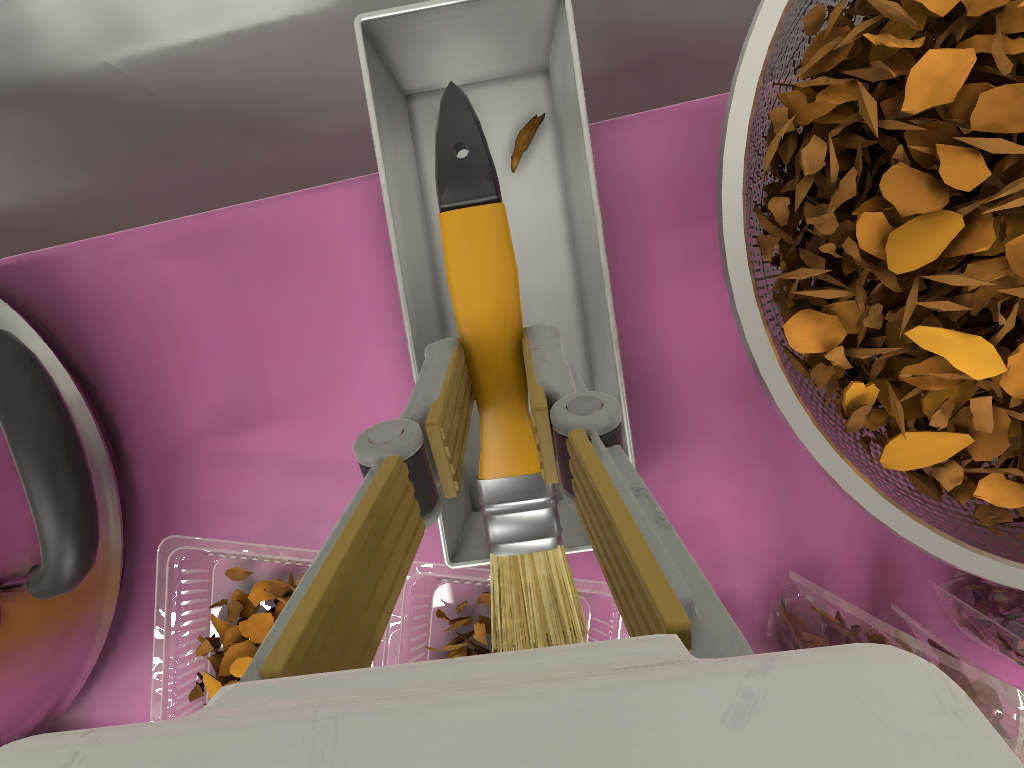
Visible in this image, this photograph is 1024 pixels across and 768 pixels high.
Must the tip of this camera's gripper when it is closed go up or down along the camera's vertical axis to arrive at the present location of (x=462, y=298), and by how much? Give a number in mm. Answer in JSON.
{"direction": "up", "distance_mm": 29}

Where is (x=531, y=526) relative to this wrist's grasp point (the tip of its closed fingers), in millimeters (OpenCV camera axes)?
(12, 50, 15)

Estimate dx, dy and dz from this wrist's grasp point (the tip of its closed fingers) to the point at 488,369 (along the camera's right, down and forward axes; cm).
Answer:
(-0.3, -0.5, 0.6)

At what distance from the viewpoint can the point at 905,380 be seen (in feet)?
0.701

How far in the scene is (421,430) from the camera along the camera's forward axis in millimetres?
131

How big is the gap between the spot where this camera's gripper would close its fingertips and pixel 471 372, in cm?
1.3

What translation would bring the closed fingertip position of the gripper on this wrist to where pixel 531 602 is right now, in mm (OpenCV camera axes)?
(12, 80, 21)

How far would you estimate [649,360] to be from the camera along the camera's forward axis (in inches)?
12.19

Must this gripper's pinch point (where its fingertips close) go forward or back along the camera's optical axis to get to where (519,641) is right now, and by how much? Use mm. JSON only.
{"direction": "forward", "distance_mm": 22}

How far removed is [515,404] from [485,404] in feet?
0.034

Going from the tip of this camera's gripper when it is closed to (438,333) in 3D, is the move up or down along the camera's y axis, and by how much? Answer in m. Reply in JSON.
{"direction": "up", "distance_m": 0.029}

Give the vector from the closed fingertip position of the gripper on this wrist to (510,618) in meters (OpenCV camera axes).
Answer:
(0.004, 0.086, 0.021)

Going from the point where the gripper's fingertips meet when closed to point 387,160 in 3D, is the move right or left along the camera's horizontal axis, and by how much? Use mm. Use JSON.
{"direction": "left", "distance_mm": 54}

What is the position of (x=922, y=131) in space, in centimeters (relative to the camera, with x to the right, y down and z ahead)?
(16.0, -9.9, 20.6)

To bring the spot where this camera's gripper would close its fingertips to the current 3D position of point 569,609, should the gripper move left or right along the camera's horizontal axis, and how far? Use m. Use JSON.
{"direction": "right", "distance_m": 0.026}

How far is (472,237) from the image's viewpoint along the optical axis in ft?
0.564

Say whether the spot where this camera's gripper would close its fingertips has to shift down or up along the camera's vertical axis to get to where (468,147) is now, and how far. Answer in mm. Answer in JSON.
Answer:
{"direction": "up", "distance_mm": 76}

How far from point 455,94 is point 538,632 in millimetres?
188

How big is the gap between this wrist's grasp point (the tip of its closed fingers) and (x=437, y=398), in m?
0.032
